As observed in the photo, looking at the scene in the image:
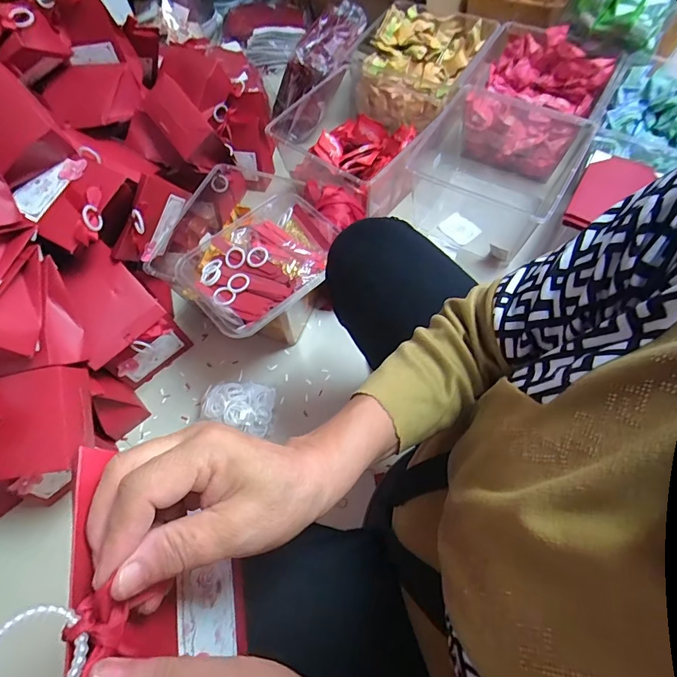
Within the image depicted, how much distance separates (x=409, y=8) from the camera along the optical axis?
1126mm

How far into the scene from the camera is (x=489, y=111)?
1.066 metres

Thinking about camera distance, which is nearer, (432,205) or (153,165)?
(153,165)

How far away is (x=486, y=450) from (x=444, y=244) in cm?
81.3

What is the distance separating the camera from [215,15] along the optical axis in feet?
4.828

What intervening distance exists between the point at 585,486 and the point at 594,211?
0.920 meters

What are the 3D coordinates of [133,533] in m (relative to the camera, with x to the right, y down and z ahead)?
(-0.088, 0.084, 0.184)

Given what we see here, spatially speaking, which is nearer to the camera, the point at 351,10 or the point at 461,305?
the point at 461,305

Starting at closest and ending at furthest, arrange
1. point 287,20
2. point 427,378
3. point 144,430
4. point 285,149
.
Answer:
point 427,378
point 144,430
point 285,149
point 287,20

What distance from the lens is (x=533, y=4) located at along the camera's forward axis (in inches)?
46.42

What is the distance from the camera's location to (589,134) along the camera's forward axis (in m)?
0.945

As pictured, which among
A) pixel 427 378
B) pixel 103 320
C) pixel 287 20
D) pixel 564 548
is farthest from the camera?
pixel 287 20

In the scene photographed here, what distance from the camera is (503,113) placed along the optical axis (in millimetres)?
1086

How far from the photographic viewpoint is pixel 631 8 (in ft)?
3.122

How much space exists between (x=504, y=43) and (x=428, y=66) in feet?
0.677

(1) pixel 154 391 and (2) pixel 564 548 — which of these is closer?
(2) pixel 564 548

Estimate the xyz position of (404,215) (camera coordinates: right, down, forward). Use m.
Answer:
(0.164, -0.305, 1.059)

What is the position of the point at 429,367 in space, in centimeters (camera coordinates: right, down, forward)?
(6.8, 2.2, 32.2)

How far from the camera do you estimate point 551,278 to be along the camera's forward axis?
0.274m

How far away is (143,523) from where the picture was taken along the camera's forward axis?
0.186 meters

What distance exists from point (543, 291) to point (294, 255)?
1.692 feet

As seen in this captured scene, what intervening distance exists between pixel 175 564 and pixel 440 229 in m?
0.981

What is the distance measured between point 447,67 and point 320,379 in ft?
2.936
